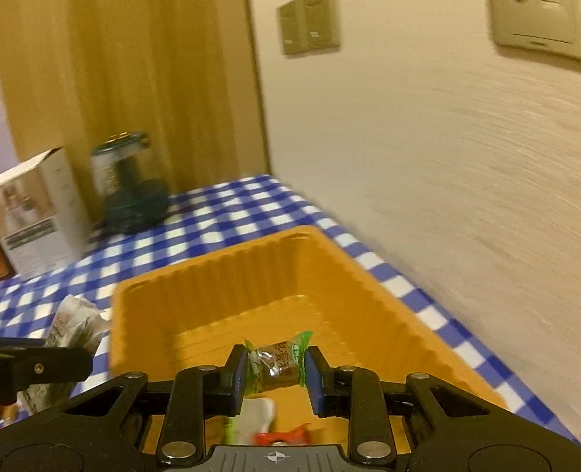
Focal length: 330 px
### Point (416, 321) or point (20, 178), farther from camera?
point (20, 178)

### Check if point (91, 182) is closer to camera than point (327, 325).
no

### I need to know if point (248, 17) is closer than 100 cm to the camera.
yes

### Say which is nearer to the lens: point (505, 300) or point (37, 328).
point (505, 300)

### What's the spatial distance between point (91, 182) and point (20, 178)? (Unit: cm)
18.6

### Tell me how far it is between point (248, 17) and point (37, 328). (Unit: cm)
66.1

